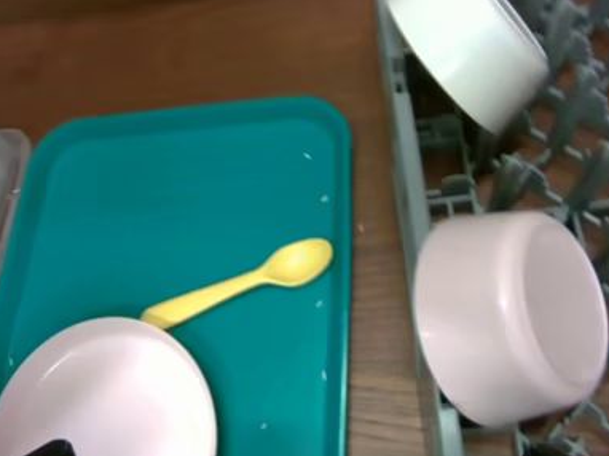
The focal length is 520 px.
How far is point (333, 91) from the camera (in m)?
0.45
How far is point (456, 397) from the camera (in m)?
0.25
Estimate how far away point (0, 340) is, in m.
0.43
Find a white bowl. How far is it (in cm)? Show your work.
Position in the image: (512, 322)
Endpoints: (487, 215), (533, 416)
Span in the image = sqrt((533 - 487)^2 + (416 - 215)^2) = 206 px
Actual span: about 10.1 cm
Distance = focal length * actual span / span in the image = 520 * 10.1 / 206 = 25.5 cm
